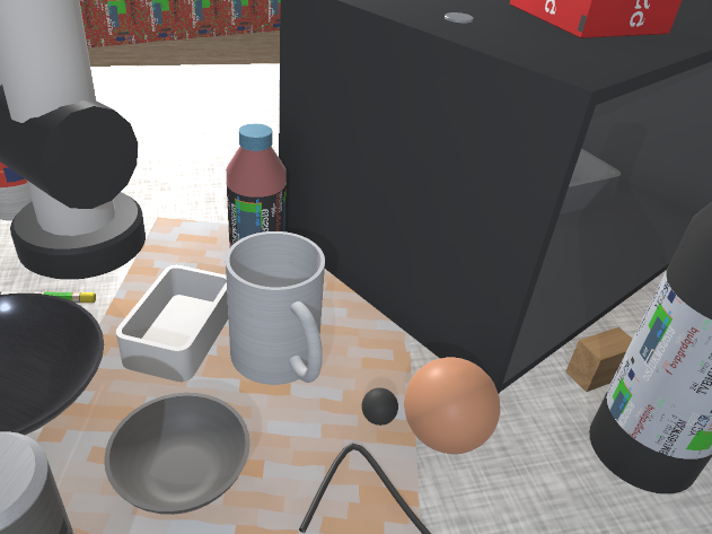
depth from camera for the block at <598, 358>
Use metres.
0.485
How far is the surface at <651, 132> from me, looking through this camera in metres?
0.750
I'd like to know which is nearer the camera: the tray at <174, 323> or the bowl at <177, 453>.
bowl
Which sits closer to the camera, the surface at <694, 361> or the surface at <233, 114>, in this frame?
surface at <694, 361>
